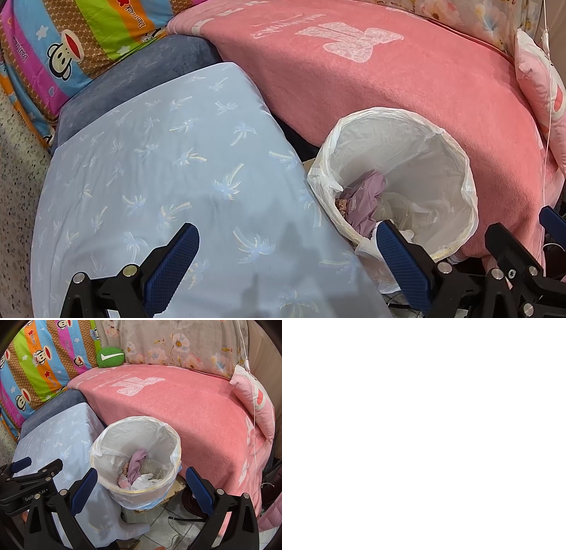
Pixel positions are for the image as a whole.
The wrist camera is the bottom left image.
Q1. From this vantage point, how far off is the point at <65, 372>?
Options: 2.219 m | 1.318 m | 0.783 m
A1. 0.783 m

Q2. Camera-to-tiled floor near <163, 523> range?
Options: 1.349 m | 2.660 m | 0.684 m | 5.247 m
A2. 0.684 m

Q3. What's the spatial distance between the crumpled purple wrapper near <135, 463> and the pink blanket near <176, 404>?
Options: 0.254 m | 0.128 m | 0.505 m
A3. 0.254 m

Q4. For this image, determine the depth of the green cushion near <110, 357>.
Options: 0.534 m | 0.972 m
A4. 0.972 m

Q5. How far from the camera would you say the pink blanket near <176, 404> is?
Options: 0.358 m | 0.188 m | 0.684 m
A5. 0.358 m

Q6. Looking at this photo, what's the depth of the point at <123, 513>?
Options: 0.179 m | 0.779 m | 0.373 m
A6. 0.779 m

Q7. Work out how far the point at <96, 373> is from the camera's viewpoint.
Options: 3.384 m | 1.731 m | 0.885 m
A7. 0.885 m

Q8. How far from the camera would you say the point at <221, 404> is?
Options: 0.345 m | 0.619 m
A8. 0.345 m

